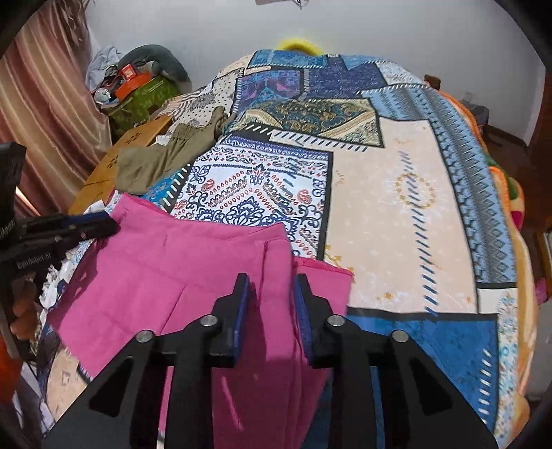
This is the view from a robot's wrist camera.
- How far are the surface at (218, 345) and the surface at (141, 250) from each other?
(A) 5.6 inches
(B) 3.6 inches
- A
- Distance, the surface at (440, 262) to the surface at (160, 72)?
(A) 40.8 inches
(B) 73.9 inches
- B
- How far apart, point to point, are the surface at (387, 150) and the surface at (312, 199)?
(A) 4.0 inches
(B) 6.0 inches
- B
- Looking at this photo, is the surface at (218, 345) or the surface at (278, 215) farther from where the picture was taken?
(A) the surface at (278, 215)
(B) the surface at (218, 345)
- A
